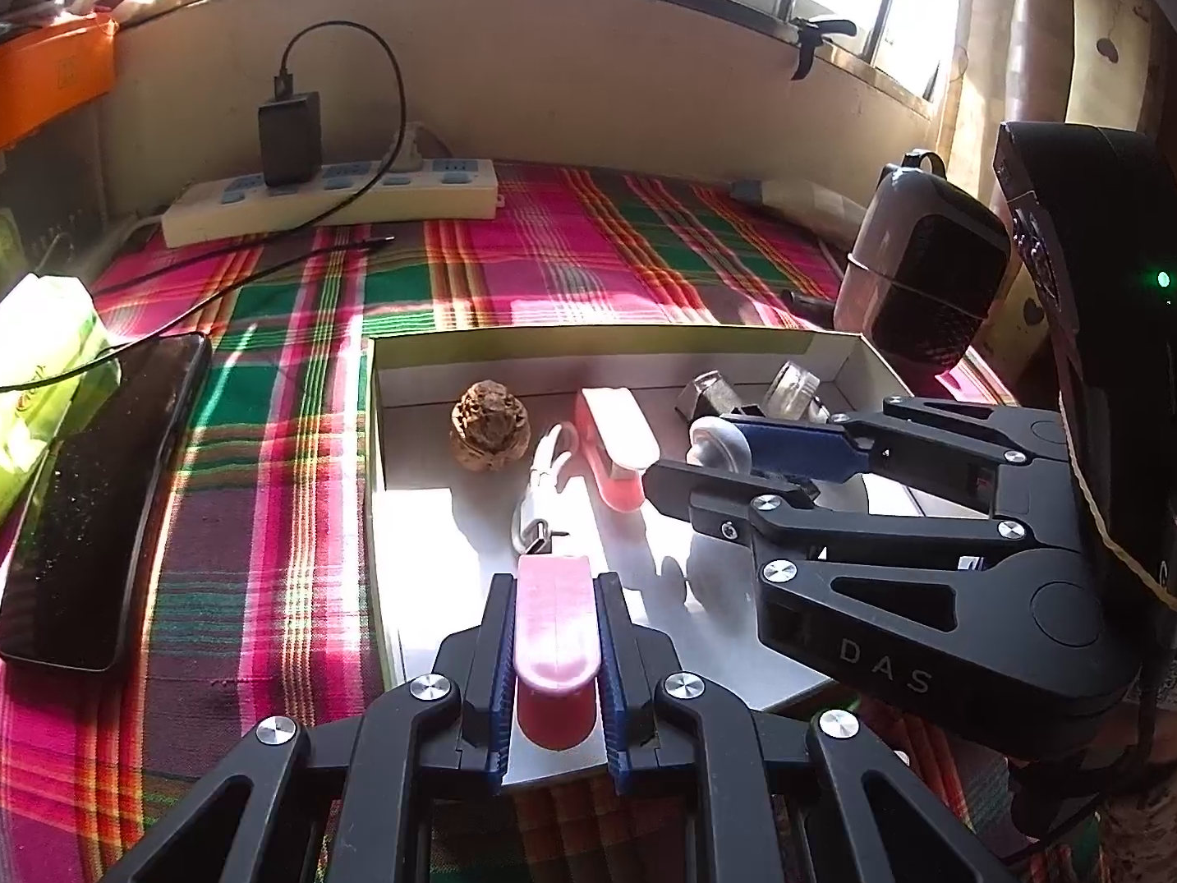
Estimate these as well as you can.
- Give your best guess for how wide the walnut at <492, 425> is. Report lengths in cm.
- Roughly 2.6 centimeters.
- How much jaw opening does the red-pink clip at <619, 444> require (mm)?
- Roughly 24 millimeters.
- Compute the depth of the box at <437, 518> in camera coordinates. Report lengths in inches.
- The camera is 6.4 inches from the box at <437, 518>.
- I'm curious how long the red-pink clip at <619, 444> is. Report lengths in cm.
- Roughly 4.4 centimeters at its longest.
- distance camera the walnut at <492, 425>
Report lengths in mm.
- Roughly 161 millimeters.
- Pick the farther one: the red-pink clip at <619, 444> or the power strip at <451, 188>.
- That's the power strip.
